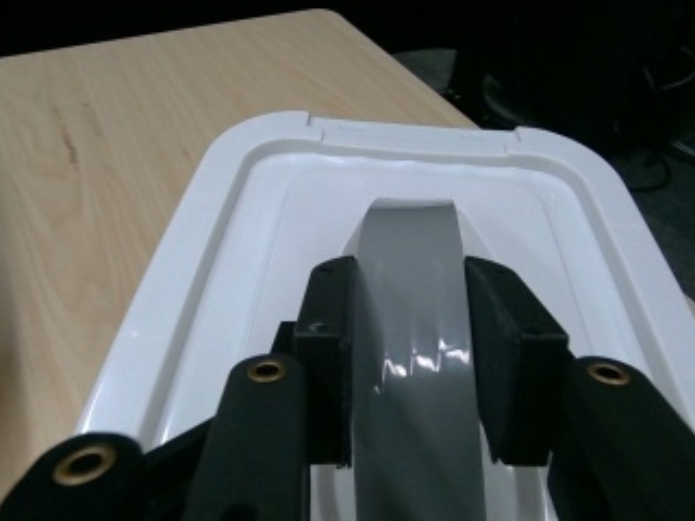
Prompt: What's the distance to the single grey handle strip located at (407, 302) from the camera position? Tell me briefly.
Response: Its depth is about 91 mm.

Prompt: What's the distance to the spot at (333, 409) from the camera position? Tell me briefly.
Response: Its depth is about 73 mm.

Prompt: What's the distance to the spot at (70, 90) from the camera position? Tell me briefly.
Response: Its depth is about 447 mm.

Prompt: What's the distance to the spot at (559, 66) from the camera position? Tell me briefly.
Response: Its depth is about 1458 mm.

Prompt: What's the distance to the spot at (665, 163) from the camera position? Tell me briefly.
Response: Its depth is about 1637 mm.

Prompt: What's the distance to the spot at (266, 44) from the camera position? Tell me briefly.
Response: Its depth is about 532 mm.

Prompt: Quick check: how far is the spot at (266, 44) from the single grey handle strip located at (407, 302)? Tell me briefly.
Response: About 518 mm, straight-line.

Prompt: whether the spot at (24, 131) is farther from the viewer than the spot at (496, 92)
Response: no

